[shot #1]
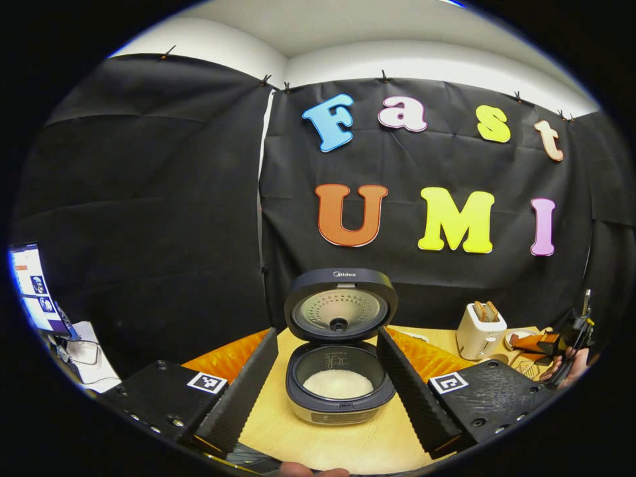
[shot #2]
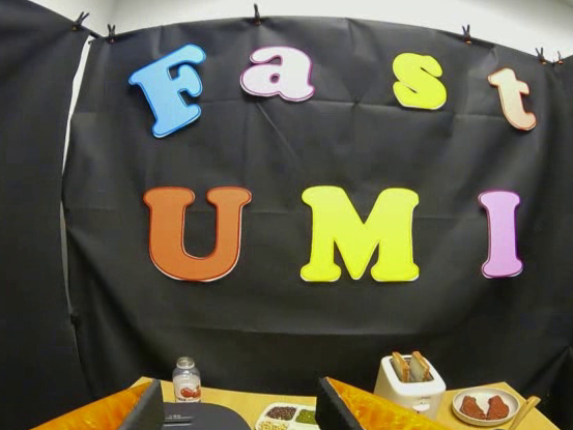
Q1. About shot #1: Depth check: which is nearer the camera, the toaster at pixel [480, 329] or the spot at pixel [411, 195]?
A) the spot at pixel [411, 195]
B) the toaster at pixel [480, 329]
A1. B

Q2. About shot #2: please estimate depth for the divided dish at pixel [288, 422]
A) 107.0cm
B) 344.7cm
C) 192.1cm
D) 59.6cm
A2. D

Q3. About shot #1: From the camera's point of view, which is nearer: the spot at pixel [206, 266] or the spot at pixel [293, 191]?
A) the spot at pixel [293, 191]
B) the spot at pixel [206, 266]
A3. B

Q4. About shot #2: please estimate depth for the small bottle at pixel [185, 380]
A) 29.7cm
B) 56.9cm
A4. B

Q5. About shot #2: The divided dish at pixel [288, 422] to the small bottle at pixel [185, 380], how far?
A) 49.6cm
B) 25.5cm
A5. B

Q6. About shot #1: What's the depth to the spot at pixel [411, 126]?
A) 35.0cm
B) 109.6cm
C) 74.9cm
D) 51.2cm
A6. C

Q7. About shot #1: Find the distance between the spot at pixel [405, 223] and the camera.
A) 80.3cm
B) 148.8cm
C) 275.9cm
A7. A

